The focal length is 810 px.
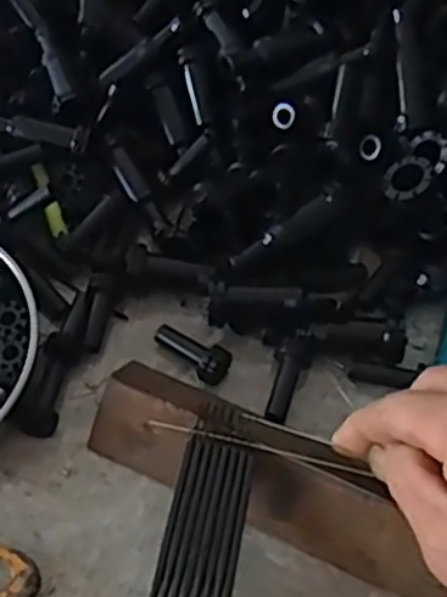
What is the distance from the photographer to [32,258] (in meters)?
0.406

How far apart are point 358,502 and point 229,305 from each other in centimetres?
10.9

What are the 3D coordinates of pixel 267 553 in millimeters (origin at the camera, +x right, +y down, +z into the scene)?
(18, 108, 349)

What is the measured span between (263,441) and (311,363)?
6.0 centimetres

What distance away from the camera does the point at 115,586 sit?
33.7cm

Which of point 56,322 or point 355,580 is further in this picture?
point 56,322

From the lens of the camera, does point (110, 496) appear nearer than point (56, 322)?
Yes

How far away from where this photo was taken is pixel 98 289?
0.402 metres

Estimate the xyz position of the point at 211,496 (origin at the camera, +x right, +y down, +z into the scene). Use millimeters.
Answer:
(-5, 81, 334)

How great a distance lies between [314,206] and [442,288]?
75mm

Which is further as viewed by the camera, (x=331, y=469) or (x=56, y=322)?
(x=56, y=322)

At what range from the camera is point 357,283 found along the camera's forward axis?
16.49 inches

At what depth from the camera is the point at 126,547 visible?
0.346 meters

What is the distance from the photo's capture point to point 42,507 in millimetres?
352

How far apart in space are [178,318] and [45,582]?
0.144m

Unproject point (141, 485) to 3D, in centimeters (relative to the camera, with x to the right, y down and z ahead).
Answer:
(-3.7, 8.3, 36.2)

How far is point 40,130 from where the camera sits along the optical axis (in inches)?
17.24

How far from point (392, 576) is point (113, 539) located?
0.117m

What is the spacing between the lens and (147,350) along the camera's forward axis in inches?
15.76

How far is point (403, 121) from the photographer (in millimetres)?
434

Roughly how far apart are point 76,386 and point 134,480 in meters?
0.055
